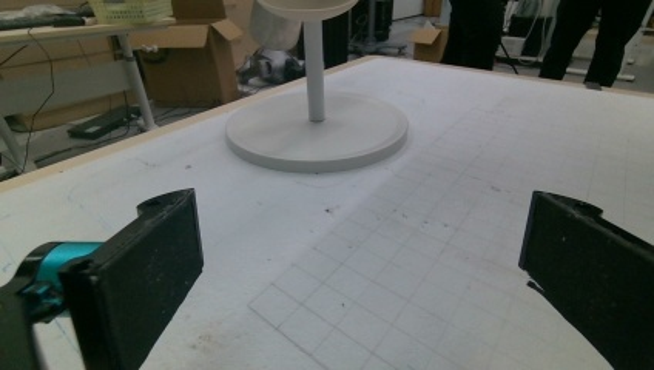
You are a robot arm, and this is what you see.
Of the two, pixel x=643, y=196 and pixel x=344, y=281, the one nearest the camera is pixel x=344, y=281.
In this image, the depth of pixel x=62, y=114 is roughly two hundred two centimetres.
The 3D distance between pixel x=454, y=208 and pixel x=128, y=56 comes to one hundred eighty-four centimetres.
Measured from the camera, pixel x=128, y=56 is one hundred sixty-two centimetres away.
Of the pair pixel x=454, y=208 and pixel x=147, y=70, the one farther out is pixel x=147, y=70.
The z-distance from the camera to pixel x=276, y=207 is twenty-seven centimetres.
